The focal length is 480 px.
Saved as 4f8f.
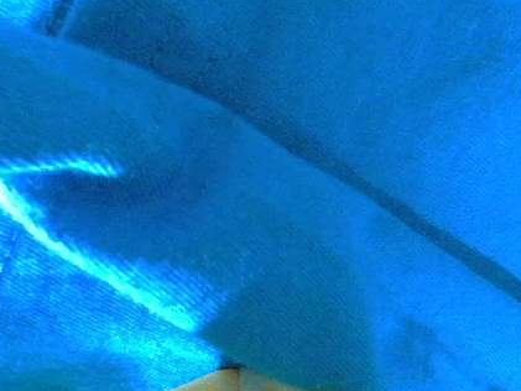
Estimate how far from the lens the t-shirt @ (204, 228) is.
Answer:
71mm
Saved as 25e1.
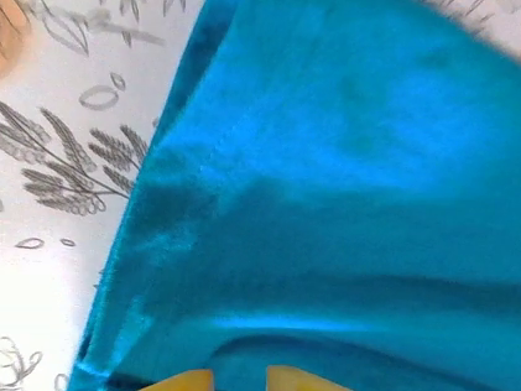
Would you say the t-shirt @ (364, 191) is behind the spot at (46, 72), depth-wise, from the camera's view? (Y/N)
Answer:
Y
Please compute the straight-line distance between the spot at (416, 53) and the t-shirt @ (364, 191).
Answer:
41mm
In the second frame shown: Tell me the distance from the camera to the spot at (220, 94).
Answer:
126mm
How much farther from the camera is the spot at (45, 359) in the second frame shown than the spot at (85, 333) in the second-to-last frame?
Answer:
44mm
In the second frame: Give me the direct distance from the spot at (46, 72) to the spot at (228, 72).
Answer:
45mm
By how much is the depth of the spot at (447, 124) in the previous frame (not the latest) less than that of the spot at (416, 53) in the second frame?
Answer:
55mm
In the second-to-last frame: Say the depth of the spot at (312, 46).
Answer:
74mm
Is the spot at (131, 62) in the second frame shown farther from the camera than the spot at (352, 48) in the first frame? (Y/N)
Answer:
Y
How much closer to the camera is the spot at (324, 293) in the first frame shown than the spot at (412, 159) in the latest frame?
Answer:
63mm
